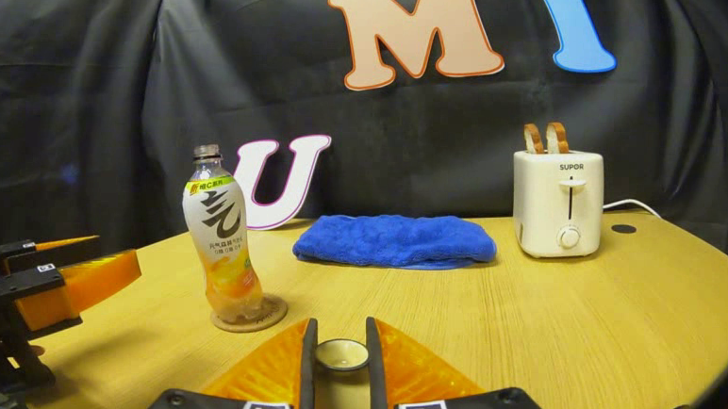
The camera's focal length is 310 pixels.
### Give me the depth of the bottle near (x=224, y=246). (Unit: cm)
26.0 cm

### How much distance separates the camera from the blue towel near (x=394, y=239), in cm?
50.5 cm

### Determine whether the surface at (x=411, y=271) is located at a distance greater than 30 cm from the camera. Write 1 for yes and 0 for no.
1

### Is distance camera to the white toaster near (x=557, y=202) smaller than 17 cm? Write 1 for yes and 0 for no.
0

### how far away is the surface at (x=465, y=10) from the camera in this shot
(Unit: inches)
21.7 in

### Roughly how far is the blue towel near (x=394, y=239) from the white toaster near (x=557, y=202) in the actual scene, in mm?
271 mm

